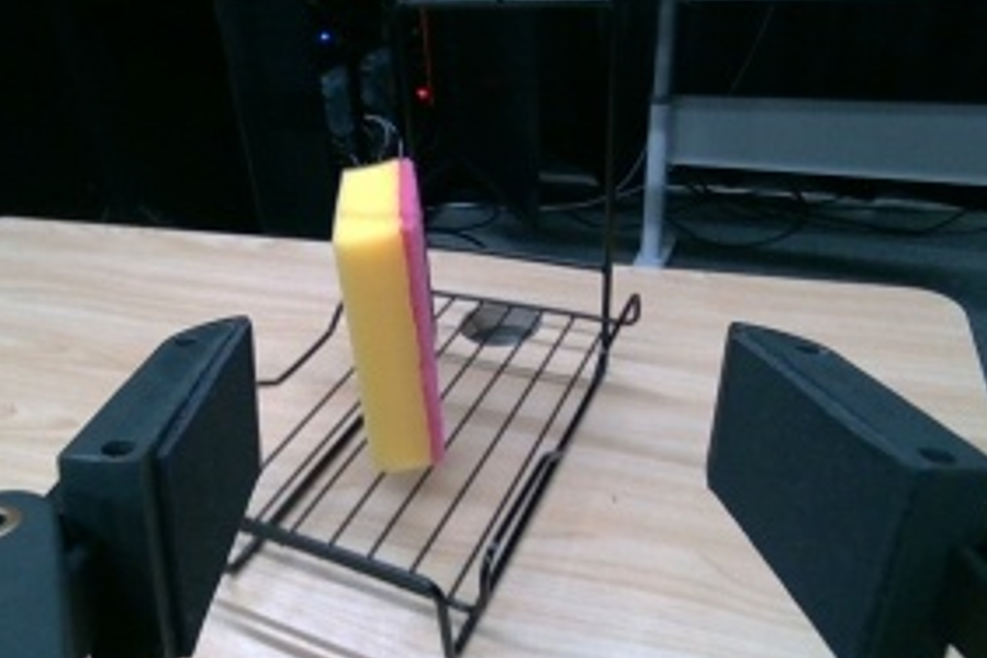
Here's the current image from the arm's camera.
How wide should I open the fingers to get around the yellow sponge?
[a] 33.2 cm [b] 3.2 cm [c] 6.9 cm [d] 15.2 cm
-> [b]
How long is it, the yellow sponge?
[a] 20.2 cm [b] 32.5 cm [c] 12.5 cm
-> [c]
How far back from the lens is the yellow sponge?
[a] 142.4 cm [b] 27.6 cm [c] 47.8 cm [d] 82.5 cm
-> [b]
